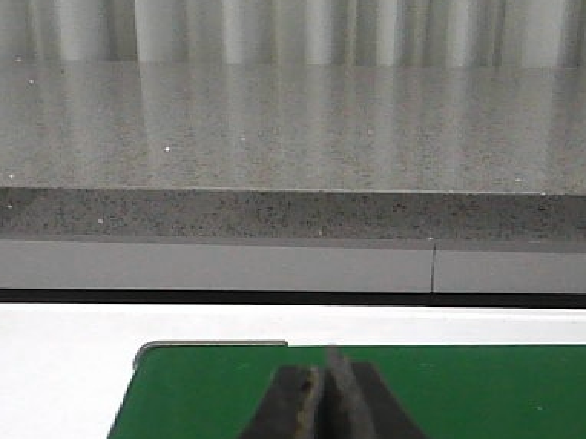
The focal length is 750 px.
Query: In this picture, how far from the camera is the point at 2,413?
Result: about 46.4 cm
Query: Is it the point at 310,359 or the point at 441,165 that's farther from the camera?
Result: the point at 441,165
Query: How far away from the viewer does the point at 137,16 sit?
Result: about 101.6 cm
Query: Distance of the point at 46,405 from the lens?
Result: about 47.0 cm
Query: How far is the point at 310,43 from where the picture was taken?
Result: about 102.5 cm
